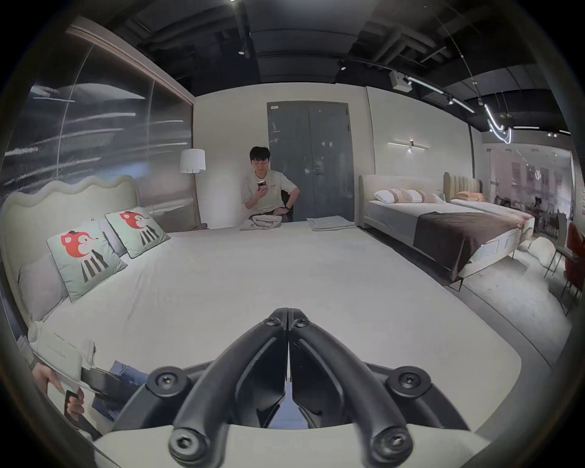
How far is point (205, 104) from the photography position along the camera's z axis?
2.324 m

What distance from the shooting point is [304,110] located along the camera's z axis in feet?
8.181

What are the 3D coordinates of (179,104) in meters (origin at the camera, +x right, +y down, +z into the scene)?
(-1.851, -2.147, 1.901)

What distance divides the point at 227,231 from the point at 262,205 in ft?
1.986

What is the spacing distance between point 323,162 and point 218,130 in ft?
6.357

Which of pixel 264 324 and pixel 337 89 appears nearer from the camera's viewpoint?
pixel 264 324

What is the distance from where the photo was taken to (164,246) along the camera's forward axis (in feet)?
3.282

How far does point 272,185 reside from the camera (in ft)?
5.652

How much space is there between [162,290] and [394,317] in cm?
73.6

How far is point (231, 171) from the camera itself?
271.1 cm

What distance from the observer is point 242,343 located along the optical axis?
0.071 m

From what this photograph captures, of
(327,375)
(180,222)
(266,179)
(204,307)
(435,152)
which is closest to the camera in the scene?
(327,375)

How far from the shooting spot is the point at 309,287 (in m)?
0.508

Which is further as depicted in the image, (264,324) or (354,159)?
(354,159)

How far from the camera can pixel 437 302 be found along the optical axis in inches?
13.69

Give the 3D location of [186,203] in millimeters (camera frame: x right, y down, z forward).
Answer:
(-1663, -497, 2377)

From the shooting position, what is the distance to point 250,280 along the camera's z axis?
1.876 ft

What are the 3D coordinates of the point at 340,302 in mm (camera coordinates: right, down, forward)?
(127, 181, 430)

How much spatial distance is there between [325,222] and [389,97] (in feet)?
11.091

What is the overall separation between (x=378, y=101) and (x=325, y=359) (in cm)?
390.4

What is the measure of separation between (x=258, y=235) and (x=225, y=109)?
2.747 meters

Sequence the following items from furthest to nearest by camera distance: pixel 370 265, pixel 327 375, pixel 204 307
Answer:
pixel 370 265 > pixel 204 307 > pixel 327 375

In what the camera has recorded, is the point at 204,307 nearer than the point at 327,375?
No
